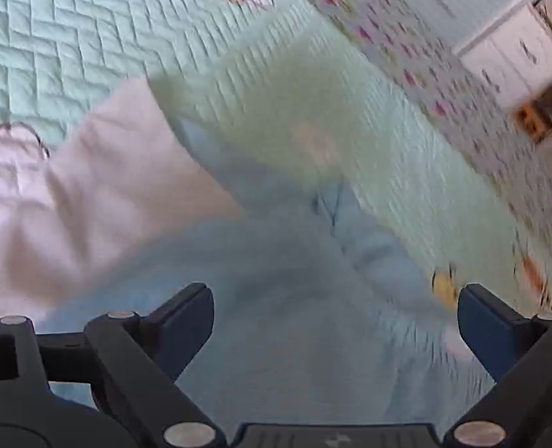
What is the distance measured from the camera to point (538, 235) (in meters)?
0.774

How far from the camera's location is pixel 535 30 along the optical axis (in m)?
1.874

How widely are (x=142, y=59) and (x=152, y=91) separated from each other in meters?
0.029

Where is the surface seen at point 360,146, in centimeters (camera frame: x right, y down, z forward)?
(7.7, -7.1, 44.6)

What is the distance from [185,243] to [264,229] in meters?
0.058

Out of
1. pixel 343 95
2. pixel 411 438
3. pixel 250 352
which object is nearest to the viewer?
pixel 411 438

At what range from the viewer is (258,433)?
0.064 meters

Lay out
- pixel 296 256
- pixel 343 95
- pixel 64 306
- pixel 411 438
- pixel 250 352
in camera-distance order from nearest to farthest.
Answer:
pixel 411 438
pixel 64 306
pixel 250 352
pixel 296 256
pixel 343 95

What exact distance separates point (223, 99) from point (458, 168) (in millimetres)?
411

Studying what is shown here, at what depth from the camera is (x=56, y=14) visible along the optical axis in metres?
0.257

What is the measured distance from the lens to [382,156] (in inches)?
18.46

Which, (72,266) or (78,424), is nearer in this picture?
(78,424)

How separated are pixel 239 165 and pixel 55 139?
4.70 inches

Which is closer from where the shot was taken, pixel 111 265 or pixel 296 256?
pixel 111 265

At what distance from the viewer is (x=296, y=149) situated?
0.362m

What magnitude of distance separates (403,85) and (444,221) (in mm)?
284

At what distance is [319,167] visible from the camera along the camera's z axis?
0.370 meters

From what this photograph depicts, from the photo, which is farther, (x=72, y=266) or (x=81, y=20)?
(x=81, y=20)

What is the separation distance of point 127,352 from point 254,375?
137 mm

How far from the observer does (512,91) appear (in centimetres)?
207.0

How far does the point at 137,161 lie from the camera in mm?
240

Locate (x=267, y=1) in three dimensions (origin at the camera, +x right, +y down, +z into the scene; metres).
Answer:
(-0.013, -0.236, 0.491)

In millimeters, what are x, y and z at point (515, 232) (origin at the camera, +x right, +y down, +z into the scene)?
(350, 18, 669)
